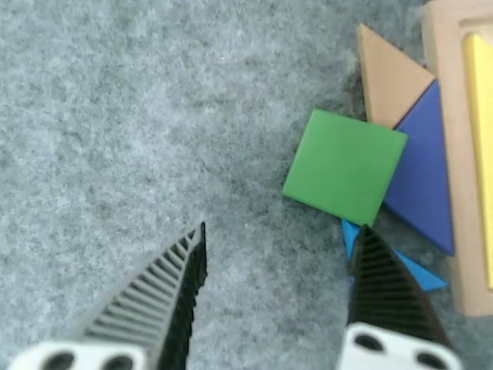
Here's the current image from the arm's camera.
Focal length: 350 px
the green square how wide
Report lengths in centimeters.
-> 3cm
How far is the tan triangle from where the picture was taken?
[a] 7cm [b] 13cm [c] 4cm
-> [b]
Depth estimate for the green square, please.
[a] 13cm [b] 8cm [c] 5cm
-> [a]
